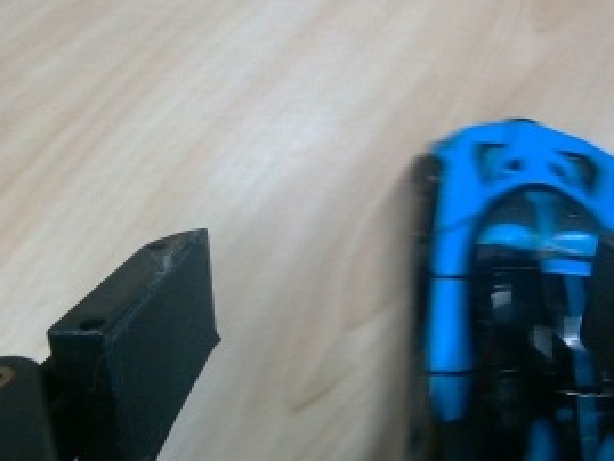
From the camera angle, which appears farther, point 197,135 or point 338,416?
point 197,135

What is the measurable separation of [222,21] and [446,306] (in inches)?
5.91

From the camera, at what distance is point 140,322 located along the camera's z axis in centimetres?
7.5

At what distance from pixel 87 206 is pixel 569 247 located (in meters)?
0.147

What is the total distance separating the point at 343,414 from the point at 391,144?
9.3cm

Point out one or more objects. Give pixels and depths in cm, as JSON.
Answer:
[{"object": "car", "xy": [532, 185], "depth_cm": 13.8}]

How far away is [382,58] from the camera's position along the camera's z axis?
0.194 metres

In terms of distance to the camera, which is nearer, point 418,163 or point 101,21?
point 418,163

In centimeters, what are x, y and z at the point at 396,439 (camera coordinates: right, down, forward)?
(2.4, 5.6, 13.0)

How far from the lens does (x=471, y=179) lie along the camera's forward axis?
140mm

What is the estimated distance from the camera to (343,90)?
188 mm

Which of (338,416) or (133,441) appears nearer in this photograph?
(133,441)

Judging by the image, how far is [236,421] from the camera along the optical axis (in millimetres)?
135

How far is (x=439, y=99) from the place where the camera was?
0.184 meters

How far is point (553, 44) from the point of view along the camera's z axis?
0.195 metres

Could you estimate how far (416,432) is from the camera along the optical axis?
11.7 cm

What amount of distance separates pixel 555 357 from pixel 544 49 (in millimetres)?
142

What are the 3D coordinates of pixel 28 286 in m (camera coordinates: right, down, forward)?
(-0.083, 0.017, 0.156)
